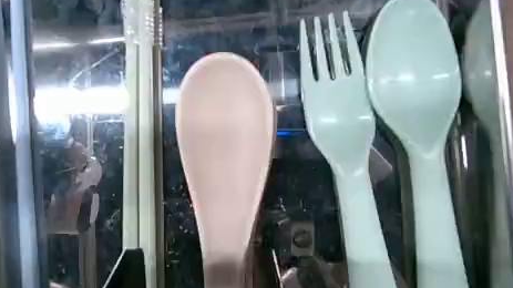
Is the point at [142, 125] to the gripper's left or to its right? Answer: left
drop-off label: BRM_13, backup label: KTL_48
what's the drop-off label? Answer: it's BRM_13
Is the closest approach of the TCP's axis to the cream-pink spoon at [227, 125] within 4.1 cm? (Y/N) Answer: N
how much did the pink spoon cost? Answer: can't tell from the photo
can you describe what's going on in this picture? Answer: some pastel utensils are lined up upright against a dark, shiny background with bright reflections. there's a pinkish spoon near the middle, a pale green fork and spoon to the right, and thin pale green sticks to the left. a dark pointed shape pokes in at the bottom edge.
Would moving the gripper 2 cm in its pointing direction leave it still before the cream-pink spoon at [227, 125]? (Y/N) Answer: N
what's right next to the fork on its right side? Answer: a pale green spoon is right next to the fork on its right.
